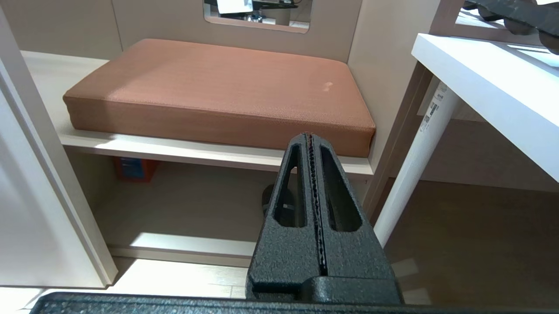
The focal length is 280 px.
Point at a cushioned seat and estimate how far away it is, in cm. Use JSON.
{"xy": [218, 87], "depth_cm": 65.8}
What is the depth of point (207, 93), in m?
0.627
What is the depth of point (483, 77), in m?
0.284
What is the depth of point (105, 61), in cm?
92.5
